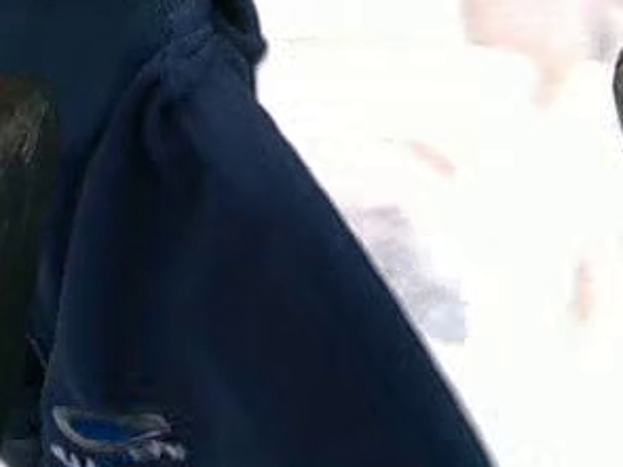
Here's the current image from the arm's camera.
Work out how far the spot at (583, 311) is from the camera's viewpoint. Answer in inches.
34.5

Is the spot at (436, 1) less than 80 inches out from the lens? True or false?
True.

Is the spot at (205, 136) or is the spot at (552, 370) the farther one from the camera?
spot at (552, 370)

Given the spot at (503, 72) and the spot at (30, 218), return the one farther from the camera.
spot at (503, 72)

Estimate the distance from the camera to the spot at (482, 307). Answer in inches.
34.1

